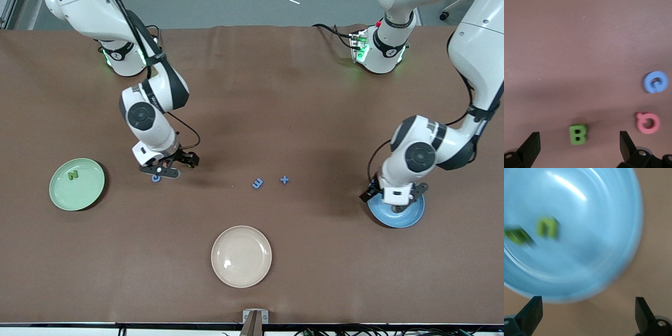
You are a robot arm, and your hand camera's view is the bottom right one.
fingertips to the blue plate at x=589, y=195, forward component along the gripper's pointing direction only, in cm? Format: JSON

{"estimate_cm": 2.5}

